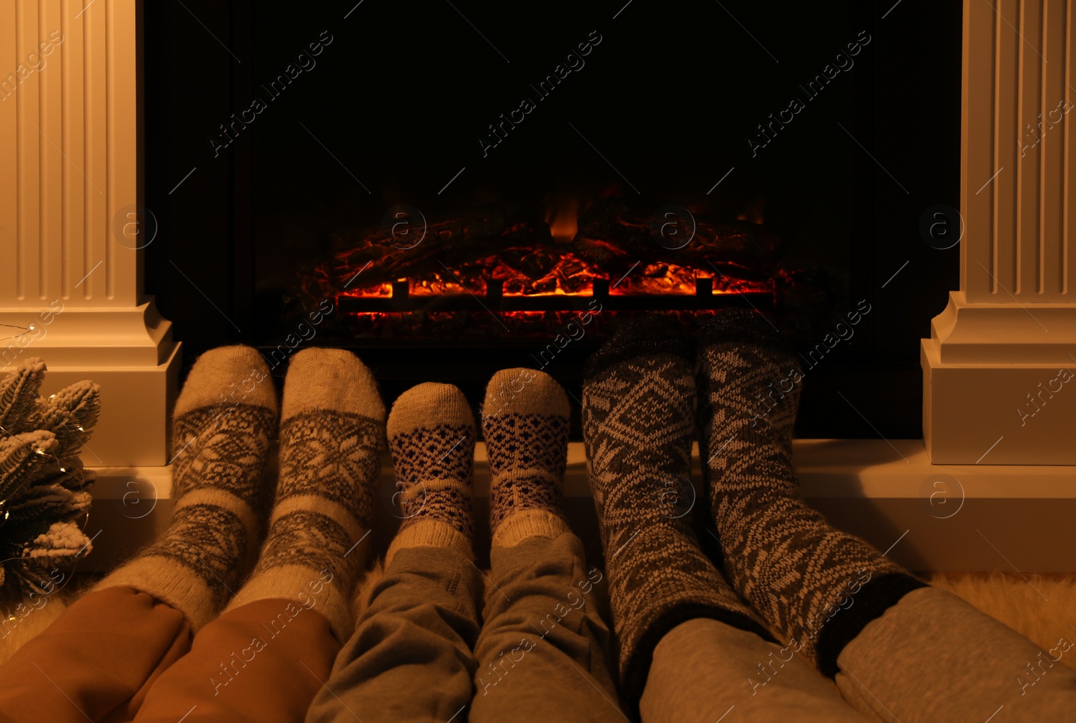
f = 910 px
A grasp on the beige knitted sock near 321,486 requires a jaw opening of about 8 cm.
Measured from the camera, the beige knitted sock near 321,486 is 77 cm away.
